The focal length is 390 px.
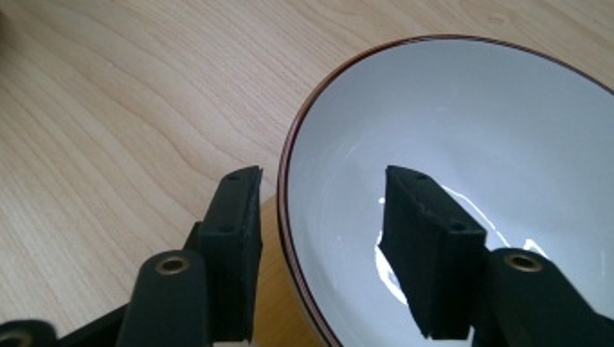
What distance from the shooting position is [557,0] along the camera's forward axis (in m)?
0.244

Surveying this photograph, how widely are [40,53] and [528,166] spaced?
223 mm

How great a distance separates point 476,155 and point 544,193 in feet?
0.088

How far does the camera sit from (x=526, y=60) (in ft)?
0.415

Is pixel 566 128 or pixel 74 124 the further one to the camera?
pixel 74 124

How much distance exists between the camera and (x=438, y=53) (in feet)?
0.410

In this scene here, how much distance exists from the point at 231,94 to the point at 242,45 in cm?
3.2

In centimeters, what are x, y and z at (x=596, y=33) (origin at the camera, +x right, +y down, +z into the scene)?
(17.0, -8.3, 23.5)

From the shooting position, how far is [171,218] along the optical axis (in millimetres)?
157

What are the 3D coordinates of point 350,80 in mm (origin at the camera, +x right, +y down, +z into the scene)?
(13, -28, 118)

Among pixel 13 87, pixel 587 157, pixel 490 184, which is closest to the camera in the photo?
pixel 587 157

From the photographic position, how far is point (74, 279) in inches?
5.62

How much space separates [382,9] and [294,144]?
157 mm

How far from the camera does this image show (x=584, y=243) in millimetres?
138

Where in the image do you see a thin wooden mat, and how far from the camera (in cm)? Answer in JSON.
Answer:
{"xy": [274, 324], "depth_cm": 14.2}

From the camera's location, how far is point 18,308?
136 millimetres

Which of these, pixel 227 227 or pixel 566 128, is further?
pixel 566 128

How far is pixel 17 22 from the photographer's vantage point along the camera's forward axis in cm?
19.3
